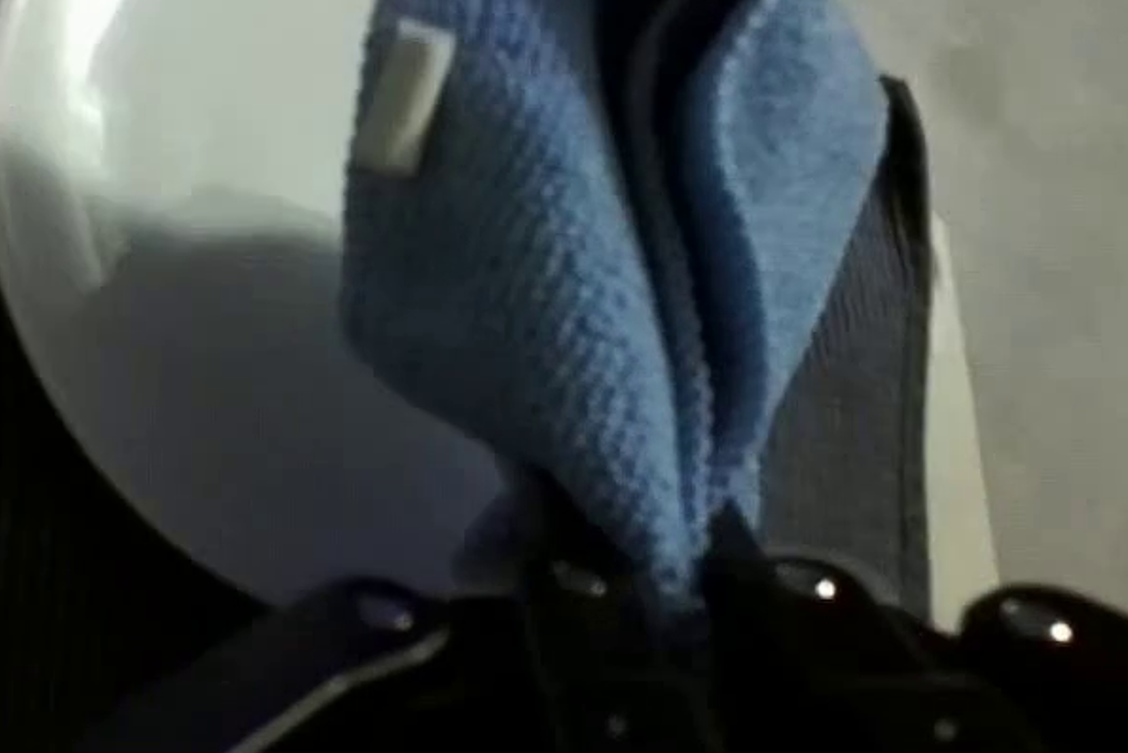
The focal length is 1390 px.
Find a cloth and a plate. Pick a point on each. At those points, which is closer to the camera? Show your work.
Cloth: at (588, 270), depth ≈ 13.3 cm
Plate: at (175, 33), depth ≈ 20.2 cm
Depths: 13.3 < 20.2
Answer: cloth
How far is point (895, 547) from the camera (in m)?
0.278
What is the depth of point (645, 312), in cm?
13.6
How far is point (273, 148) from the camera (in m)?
0.209
